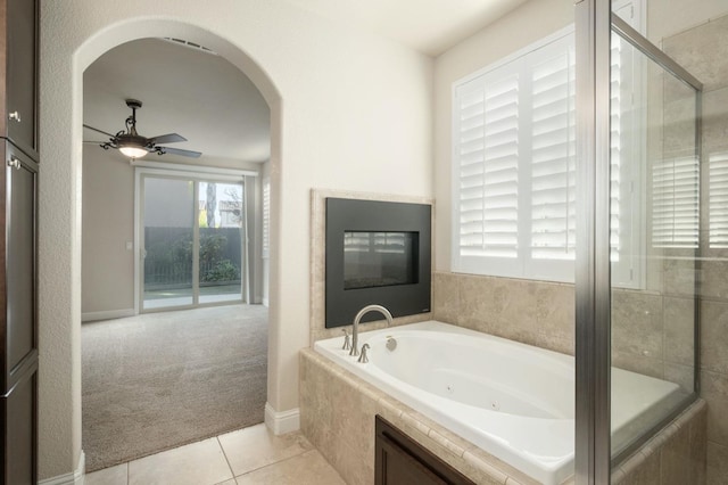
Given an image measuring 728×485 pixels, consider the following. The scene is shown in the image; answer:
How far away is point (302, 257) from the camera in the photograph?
2.37 metres

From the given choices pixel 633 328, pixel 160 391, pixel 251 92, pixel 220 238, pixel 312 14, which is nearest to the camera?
pixel 633 328

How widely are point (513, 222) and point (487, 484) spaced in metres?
1.67

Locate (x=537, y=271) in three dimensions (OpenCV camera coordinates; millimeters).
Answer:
(1091, 182, 2256)

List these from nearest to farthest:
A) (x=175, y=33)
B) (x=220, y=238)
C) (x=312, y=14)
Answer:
(x=175, y=33) < (x=312, y=14) < (x=220, y=238)

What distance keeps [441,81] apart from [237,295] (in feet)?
17.5

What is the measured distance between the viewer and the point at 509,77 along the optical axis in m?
2.42

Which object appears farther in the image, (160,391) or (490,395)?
(160,391)

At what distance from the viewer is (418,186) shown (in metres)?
2.94

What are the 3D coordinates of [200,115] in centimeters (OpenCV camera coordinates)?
(-198, -154, 435)

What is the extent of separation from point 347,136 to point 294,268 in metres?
1.01

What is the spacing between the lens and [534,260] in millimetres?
2273

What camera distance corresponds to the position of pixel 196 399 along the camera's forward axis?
108 inches

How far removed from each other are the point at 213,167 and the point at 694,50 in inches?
253

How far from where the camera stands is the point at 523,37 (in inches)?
93.0

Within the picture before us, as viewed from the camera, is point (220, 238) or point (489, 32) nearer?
point (489, 32)

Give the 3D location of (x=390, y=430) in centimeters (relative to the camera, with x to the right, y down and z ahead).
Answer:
(11, 79, 151)

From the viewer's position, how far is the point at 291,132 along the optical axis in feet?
7.59

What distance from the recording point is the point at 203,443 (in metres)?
2.16

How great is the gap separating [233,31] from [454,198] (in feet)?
6.14

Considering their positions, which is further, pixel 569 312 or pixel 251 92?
pixel 251 92

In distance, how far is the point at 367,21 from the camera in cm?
256

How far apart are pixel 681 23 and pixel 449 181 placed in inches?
71.5
